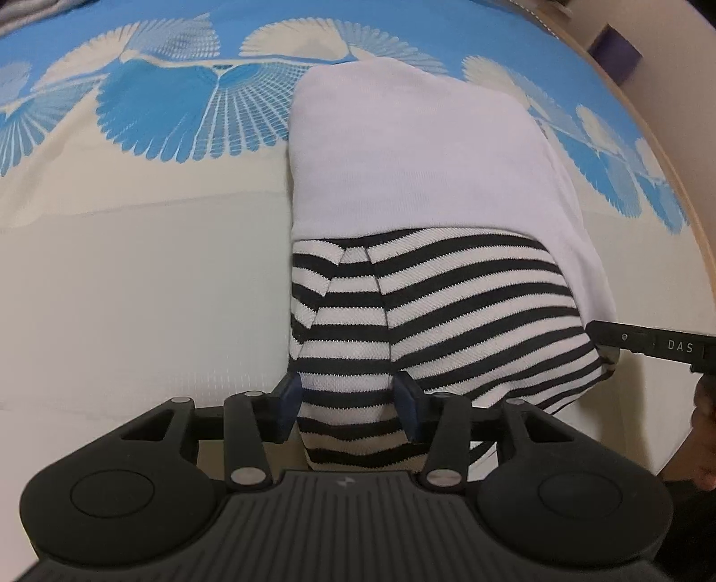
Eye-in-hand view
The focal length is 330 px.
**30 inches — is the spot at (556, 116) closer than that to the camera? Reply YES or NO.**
YES

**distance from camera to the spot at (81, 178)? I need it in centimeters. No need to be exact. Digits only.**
19

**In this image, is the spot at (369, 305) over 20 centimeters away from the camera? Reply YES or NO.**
NO

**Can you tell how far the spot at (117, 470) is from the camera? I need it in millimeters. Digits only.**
51

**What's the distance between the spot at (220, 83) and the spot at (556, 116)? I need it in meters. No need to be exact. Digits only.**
0.52

